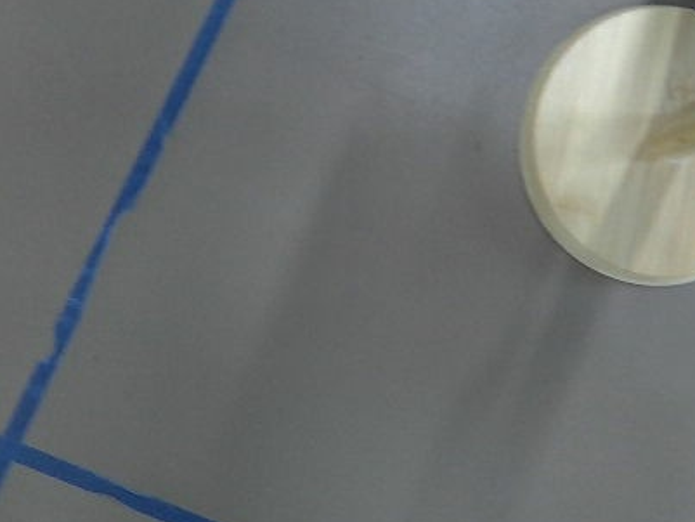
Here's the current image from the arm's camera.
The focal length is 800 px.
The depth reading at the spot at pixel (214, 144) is 41.4 centimeters.
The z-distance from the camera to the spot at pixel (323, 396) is 41.3 centimeters.
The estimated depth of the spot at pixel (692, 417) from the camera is 42.7 centimeters.
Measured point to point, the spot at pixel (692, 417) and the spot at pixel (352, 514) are 18.8 centimeters apart.
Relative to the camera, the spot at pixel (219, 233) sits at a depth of 41.2 centimeters.
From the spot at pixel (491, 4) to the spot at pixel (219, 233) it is 19.0 centimeters.
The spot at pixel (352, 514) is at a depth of 41.2 centimeters.
